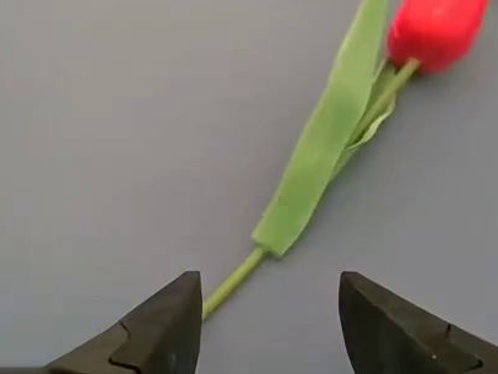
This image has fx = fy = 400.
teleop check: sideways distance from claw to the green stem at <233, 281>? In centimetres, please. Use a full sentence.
Seen from the wrist camera, the green stem at <233, 281> is offset from the fingertips by 1.1 centimetres left.
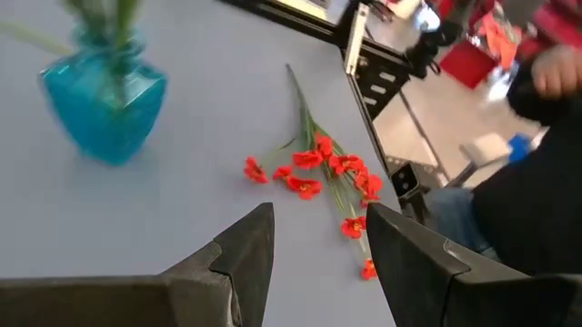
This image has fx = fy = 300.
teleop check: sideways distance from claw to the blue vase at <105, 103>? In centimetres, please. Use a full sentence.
Seen from the wrist camera, the blue vase at <105, 103> is offset from the fingertips by 15.4 centimetres left.
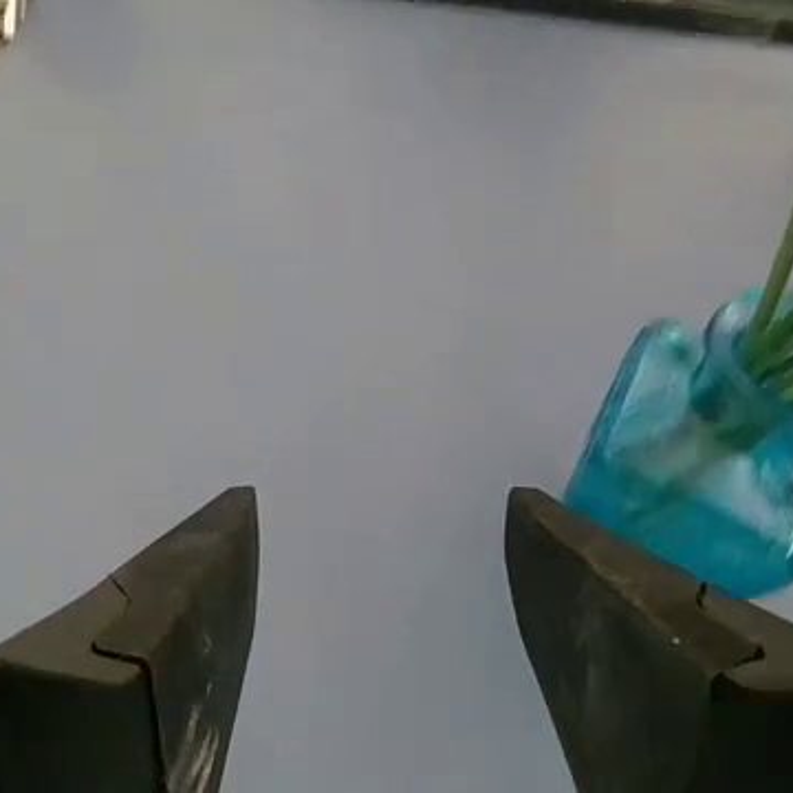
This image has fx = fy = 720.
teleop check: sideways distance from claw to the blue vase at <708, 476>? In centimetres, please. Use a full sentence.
Seen from the wrist camera, the blue vase at <708, 476> is offset from the fingertips by 9.5 centimetres right.
